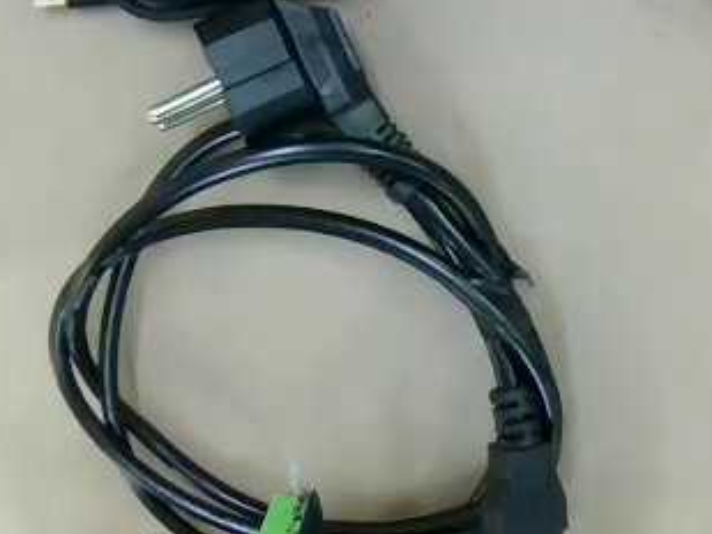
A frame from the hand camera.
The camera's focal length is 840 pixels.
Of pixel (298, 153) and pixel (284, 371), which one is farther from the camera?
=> pixel (284, 371)
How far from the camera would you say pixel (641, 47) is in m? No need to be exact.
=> 0.20m
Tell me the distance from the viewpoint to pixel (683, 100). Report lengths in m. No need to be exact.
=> 0.20m
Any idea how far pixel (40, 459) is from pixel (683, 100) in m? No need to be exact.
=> 0.26m
